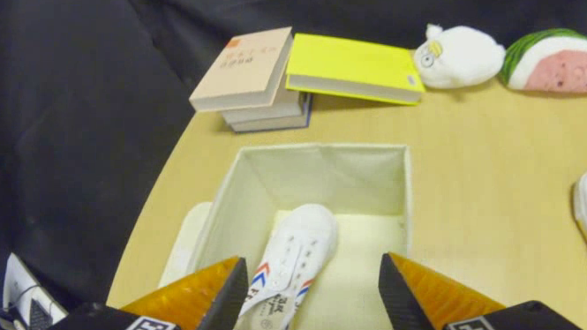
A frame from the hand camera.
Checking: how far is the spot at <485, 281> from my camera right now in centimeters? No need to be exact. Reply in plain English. From the viewpoint of this photo, the spot at <485, 281> is 27cm away.
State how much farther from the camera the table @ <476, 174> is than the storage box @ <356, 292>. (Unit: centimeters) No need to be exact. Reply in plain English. Seen from the camera, the table @ <476, 174> lies further off than the storage box @ <356, 292> by about 6cm.
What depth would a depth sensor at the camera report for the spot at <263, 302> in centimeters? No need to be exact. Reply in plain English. The z-distance from the camera to the spot at <263, 302> is 29cm.
